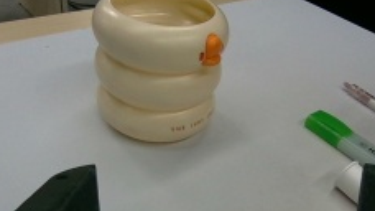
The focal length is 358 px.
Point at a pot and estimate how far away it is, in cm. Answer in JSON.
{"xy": [156, 61], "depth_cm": 24.3}
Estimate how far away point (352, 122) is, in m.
0.367
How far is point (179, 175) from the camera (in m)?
0.277
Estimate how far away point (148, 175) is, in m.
0.272
